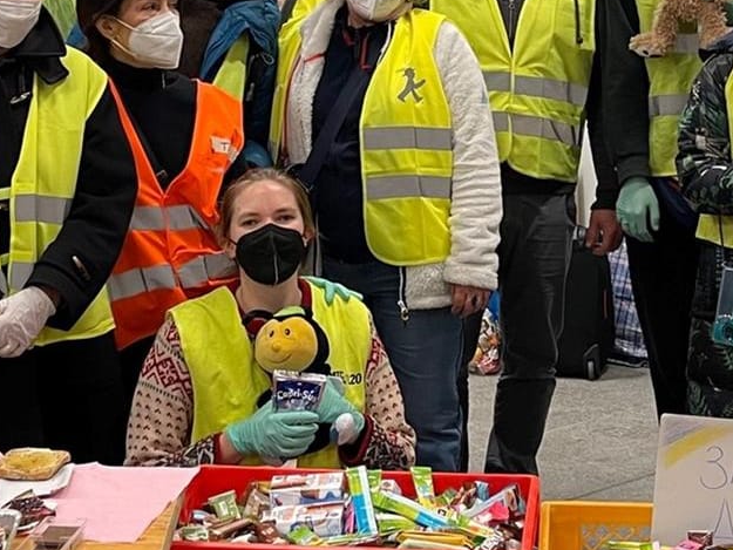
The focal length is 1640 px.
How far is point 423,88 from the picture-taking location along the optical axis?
3646 millimetres

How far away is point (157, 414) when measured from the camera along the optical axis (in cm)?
277

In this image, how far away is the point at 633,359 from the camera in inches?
275

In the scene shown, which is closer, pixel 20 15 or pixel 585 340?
pixel 20 15

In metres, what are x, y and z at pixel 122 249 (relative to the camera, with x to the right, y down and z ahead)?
(-0.46, -0.05, 3.09)

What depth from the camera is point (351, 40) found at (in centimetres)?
372

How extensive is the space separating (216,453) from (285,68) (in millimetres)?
1281

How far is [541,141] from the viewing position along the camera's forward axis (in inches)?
163

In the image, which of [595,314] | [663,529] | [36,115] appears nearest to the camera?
[663,529]

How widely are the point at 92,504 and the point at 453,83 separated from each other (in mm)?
1606

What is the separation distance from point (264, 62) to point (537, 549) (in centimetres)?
167

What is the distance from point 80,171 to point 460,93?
1.04 meters

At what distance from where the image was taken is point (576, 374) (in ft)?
22.3

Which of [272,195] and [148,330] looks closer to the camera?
[272,195]

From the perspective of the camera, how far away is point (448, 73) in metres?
3.69

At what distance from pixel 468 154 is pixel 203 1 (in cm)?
70

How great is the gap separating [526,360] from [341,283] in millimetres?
730

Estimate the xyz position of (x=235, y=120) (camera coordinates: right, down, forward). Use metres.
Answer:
(-0.28, -0.33, 3.52)

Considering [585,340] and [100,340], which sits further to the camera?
[585,340]

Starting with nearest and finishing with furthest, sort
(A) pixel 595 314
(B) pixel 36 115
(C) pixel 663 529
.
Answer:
1. (C) pixel 663 529
2. (B) pixel 36 115
3. (A) pixel 595 314

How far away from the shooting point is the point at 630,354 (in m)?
6.98

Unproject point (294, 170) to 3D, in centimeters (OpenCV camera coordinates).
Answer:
(-16, -24, 373)

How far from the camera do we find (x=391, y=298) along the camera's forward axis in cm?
374
